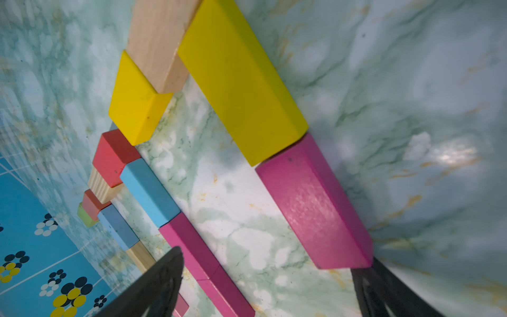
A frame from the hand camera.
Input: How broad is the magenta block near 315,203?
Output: Maybe 0.030 meters.
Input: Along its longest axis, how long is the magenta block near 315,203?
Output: About 0.059 meters, I think.
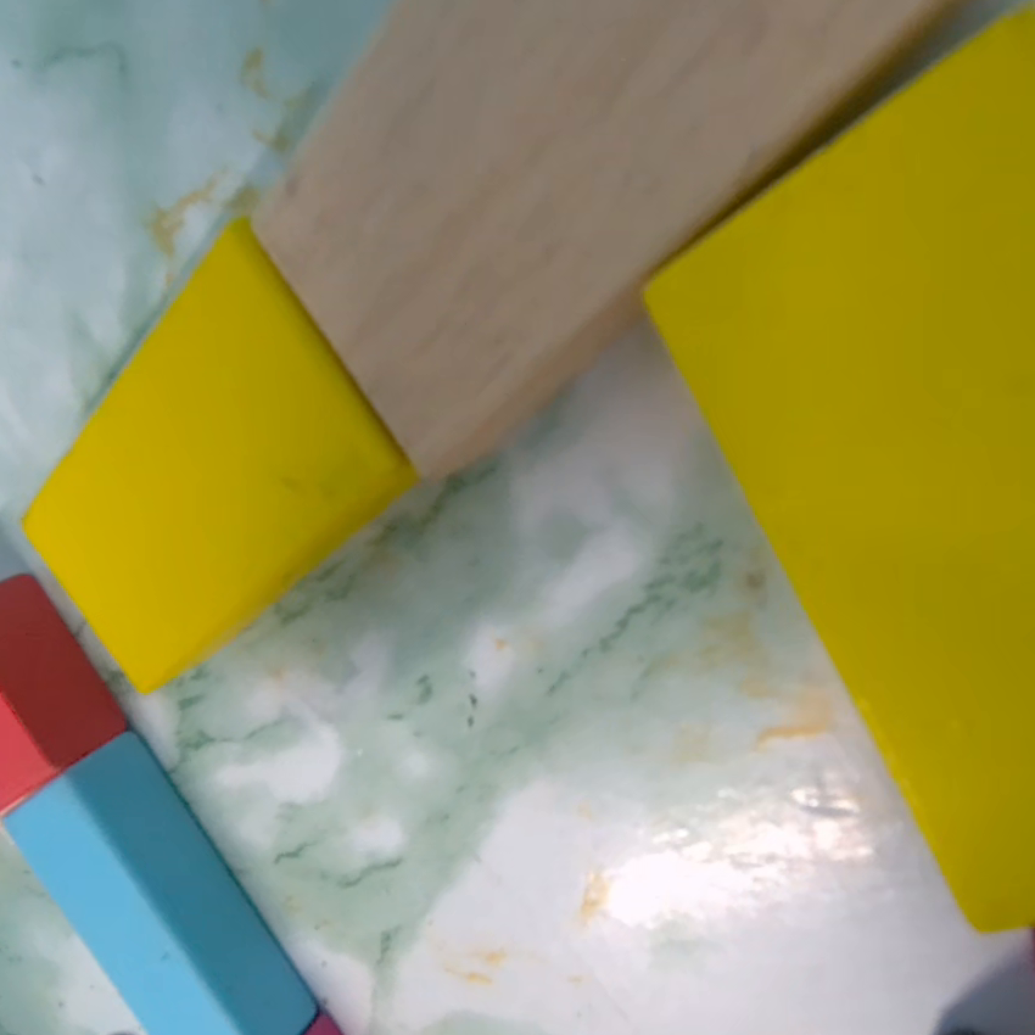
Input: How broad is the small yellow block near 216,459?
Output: Maybe 0.029 meters.
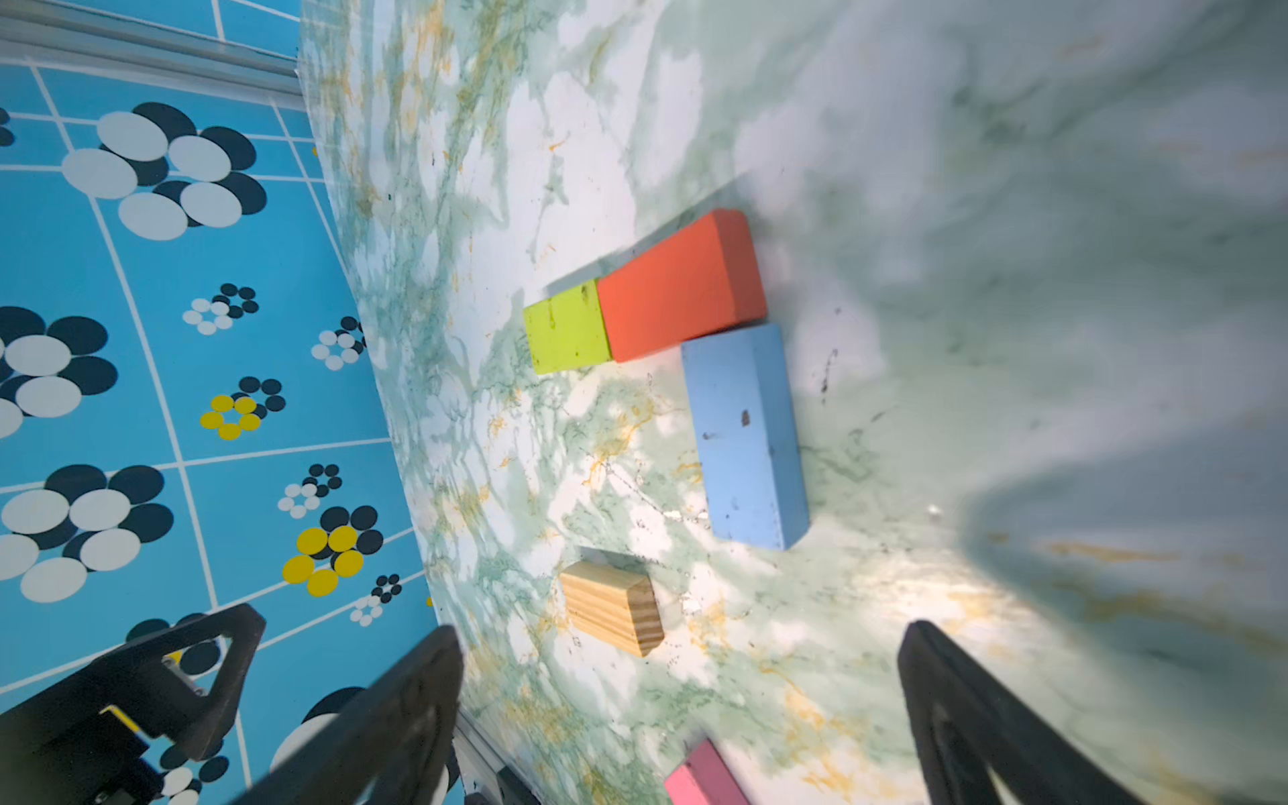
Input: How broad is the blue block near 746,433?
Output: Maybe 0.030 meters.
